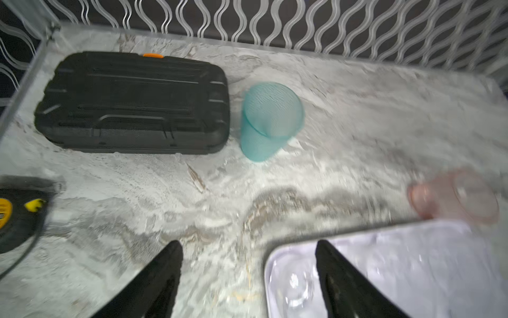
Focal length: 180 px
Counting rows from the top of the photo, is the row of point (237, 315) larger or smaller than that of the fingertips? larger
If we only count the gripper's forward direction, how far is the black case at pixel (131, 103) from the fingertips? approx. 0.185 meters
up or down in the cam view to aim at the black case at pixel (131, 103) up
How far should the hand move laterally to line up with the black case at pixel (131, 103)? left 0.164 meters
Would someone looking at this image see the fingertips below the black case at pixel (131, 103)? yes
